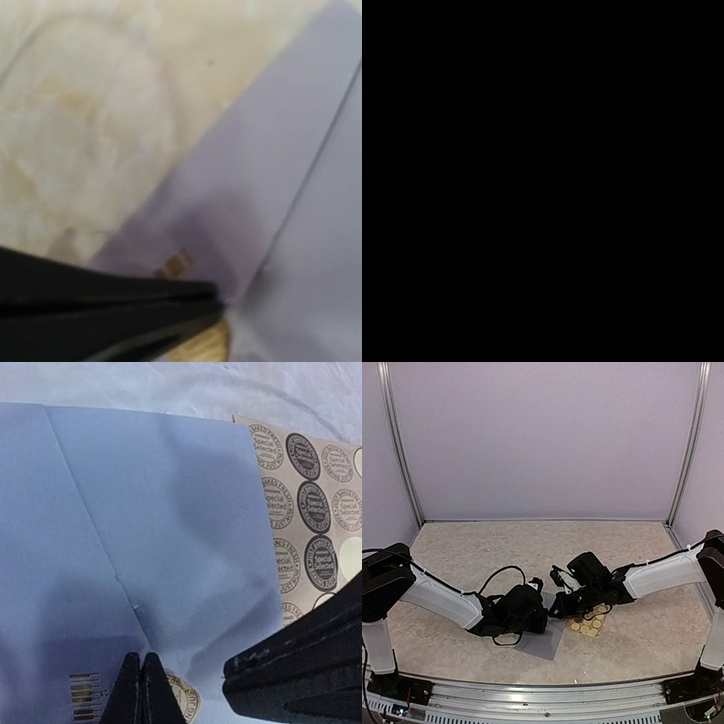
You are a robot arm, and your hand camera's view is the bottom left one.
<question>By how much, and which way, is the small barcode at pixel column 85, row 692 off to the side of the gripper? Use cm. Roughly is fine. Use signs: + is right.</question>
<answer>-2</answer>
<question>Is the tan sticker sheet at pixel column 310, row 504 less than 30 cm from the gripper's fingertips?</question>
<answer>yes</answer>
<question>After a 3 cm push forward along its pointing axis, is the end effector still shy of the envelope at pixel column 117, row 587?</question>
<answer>no</answer>
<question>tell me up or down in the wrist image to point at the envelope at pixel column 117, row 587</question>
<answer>up</answer>
